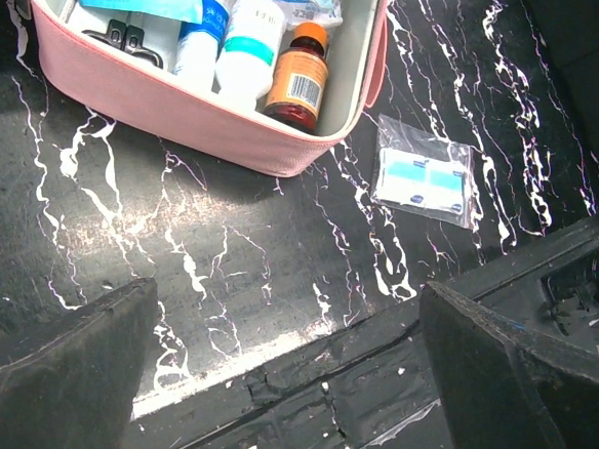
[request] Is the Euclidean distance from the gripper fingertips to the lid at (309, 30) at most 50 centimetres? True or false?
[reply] True.
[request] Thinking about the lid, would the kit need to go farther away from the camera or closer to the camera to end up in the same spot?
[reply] Farther.
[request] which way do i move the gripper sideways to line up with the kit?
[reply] Left.
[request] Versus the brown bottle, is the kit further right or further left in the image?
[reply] Left.
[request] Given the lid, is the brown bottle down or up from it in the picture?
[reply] Down.
